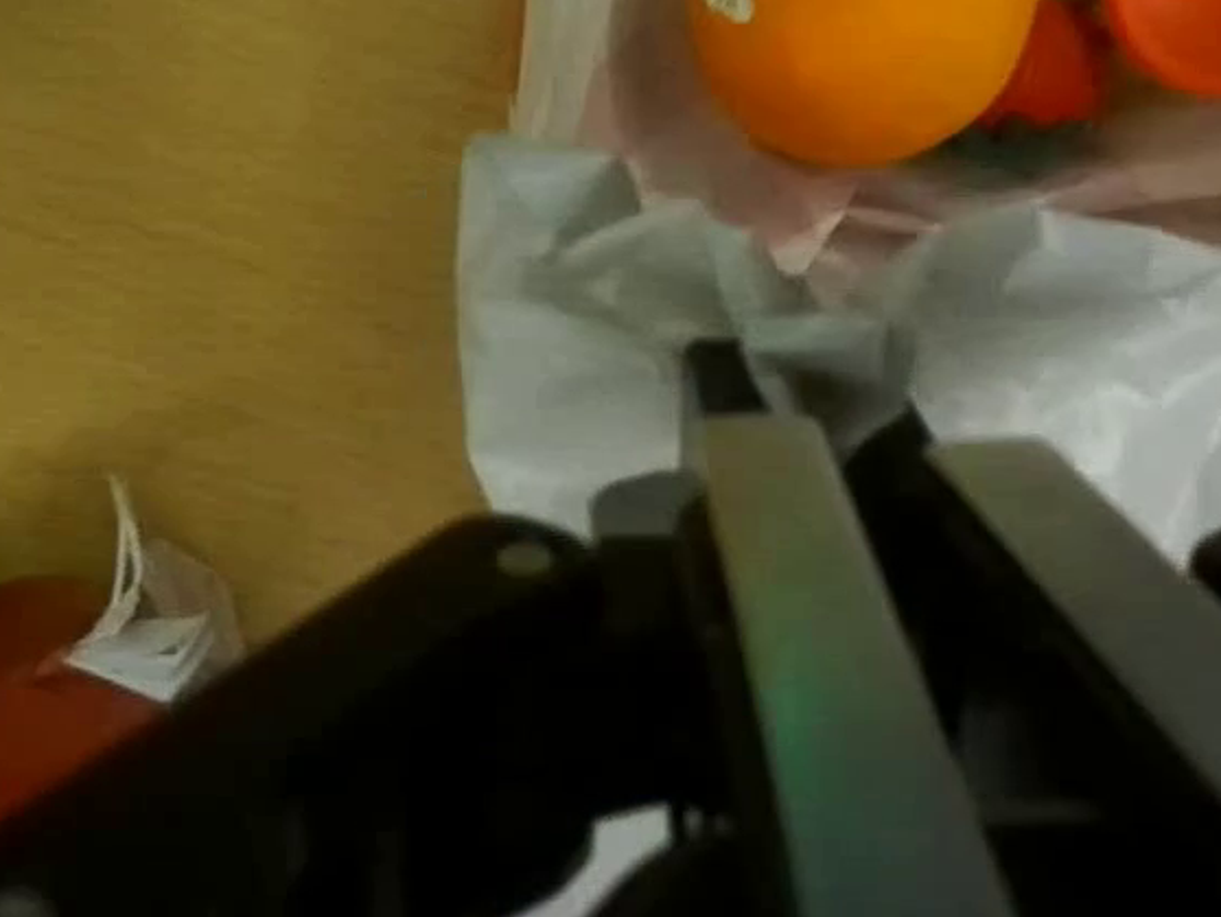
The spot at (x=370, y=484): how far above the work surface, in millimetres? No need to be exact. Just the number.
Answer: 0
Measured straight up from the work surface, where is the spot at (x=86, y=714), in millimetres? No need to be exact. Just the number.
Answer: 67
